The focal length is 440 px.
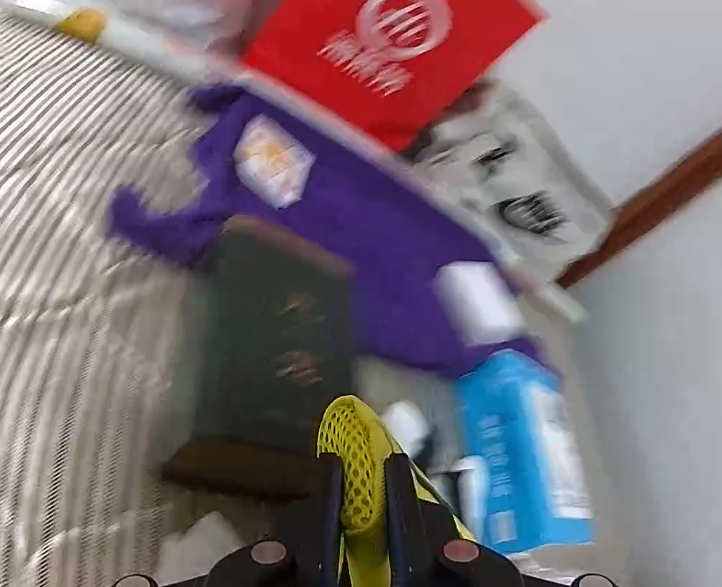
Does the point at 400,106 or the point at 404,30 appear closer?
the point at 404,30

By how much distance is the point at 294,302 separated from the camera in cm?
20.0

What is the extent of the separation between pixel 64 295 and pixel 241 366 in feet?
0.368

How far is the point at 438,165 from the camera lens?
21.59 inches

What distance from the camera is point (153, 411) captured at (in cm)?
18.7

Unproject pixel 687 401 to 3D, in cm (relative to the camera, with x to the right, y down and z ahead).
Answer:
(56.1, 16.2, 58.4)

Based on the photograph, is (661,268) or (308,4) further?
(661,268)

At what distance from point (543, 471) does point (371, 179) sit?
1.025 feet

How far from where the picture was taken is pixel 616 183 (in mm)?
737

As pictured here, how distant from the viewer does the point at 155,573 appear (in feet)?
0.462

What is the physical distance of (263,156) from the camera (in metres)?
0.334

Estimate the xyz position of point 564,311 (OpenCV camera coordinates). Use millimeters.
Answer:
(334, 22, 670)

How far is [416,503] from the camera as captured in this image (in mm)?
89

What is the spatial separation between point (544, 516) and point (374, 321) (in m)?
0.175

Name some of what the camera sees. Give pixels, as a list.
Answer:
- yellow mesh pouch (358, 474)

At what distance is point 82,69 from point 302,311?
306 millimetres

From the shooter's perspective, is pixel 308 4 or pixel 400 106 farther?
pixel 400 106

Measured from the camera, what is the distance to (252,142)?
32.8 centimetres
